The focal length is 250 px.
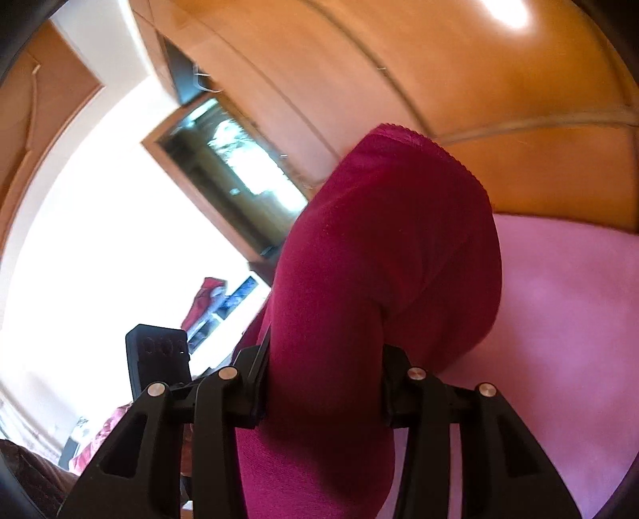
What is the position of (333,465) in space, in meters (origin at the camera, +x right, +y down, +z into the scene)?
(0.005, 0.071, 0.068)

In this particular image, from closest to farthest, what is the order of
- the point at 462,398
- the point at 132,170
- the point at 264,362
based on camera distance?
the point at 462,398
the point at 264,362
the point at 132,170

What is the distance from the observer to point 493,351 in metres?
0.214

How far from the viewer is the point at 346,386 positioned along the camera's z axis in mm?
76

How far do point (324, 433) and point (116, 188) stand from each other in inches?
101.21

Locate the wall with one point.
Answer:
(100, 223)

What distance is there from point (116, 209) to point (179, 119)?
3.430ft

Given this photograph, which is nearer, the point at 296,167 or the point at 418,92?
the point at 418,92

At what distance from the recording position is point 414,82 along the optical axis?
0.312 m

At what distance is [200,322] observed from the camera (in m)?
2.066

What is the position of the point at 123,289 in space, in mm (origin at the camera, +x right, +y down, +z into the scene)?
(-1840, 209, 1786)

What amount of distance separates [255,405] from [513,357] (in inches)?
10.30

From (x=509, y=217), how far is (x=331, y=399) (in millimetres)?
449

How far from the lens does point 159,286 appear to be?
6.395ft

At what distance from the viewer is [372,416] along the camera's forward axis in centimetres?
7.4

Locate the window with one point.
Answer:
(236, 171)

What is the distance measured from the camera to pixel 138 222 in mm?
1789

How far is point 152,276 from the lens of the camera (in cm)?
191.0

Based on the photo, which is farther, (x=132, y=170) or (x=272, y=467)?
(x=132, y=170)
